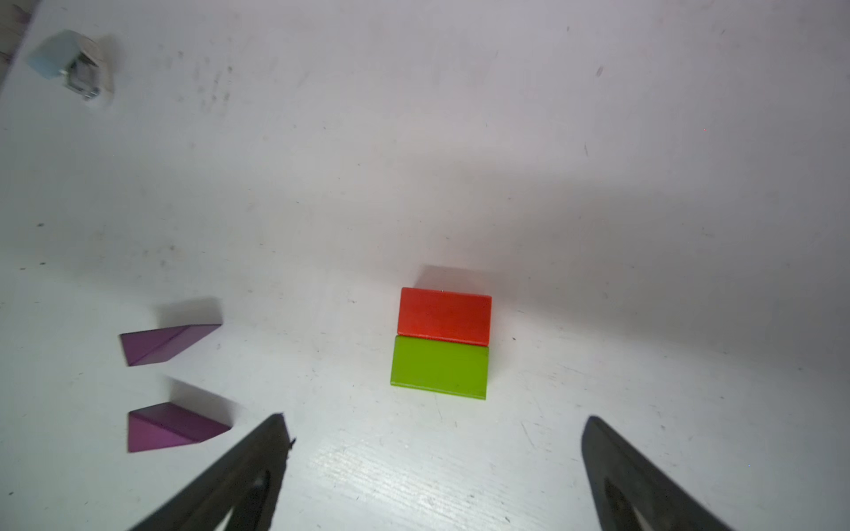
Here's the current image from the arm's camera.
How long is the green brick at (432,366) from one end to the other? Somewhere around 0.059 metres.
